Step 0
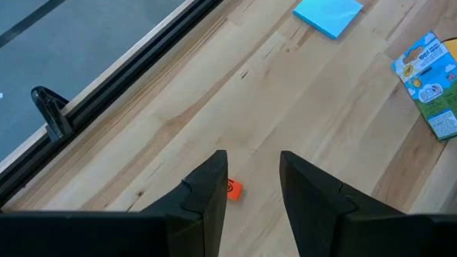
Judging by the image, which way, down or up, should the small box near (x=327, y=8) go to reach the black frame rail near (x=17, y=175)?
Down
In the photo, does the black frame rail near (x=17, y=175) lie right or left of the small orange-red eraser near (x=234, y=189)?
Left
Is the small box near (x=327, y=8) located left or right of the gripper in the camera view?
Right
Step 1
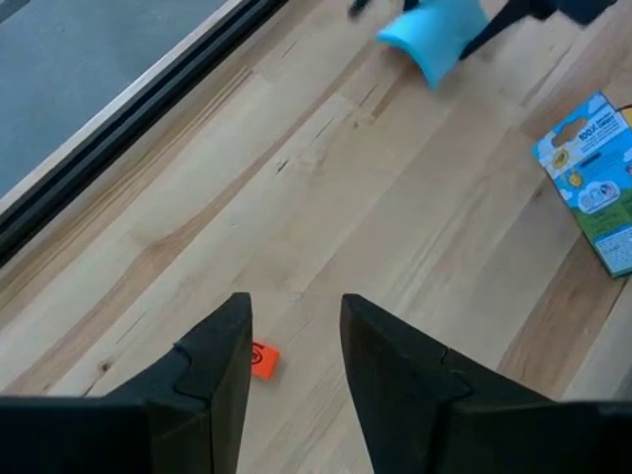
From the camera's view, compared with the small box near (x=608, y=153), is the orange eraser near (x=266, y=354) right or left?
Left
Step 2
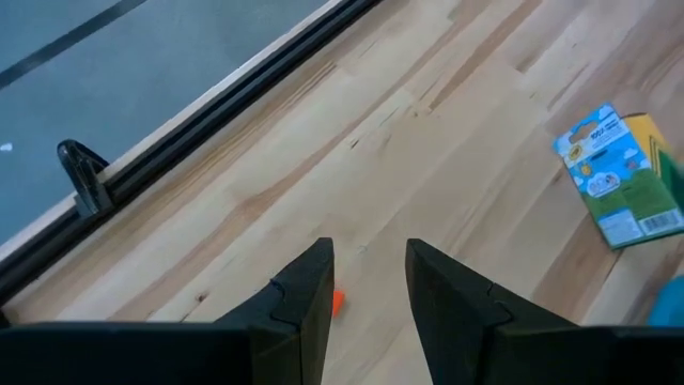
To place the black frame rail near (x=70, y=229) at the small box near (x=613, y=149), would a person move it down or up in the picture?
Up
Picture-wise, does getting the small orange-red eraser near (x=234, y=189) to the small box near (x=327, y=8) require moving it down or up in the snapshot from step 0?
Up
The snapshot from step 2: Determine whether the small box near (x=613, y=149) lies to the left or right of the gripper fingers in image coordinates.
Right
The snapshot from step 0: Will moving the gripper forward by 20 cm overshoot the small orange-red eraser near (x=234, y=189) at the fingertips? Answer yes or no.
Yes
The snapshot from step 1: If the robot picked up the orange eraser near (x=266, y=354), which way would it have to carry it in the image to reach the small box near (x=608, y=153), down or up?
Up
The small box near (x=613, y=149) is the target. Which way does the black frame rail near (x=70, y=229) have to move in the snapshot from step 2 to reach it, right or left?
Right
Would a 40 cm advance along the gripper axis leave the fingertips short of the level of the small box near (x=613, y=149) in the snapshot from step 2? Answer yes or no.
No
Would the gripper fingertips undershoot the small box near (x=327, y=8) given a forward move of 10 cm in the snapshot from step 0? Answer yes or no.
Yes
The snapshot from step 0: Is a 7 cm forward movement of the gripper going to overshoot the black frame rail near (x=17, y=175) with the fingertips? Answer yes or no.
No
